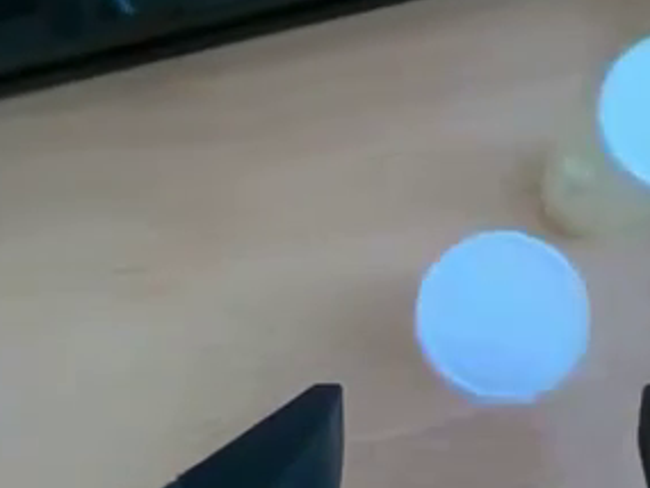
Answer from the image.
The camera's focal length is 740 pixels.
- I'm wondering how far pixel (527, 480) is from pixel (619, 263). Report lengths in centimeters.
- around 5.7 centimetres
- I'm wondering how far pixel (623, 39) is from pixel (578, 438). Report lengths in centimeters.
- around 10.1 centimetres
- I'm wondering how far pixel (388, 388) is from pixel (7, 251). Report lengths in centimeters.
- around 9.6 centimetres
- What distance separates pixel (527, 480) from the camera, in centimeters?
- around 16.7 centimetres
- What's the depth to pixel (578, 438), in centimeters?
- around 16.7 centimetres
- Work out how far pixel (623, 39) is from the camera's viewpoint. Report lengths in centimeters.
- around 18.2 centimetres
